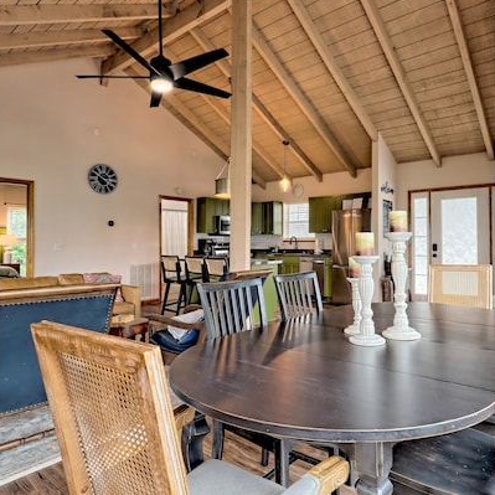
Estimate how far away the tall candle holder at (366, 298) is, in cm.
174.1
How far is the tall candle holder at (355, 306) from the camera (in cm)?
184.8
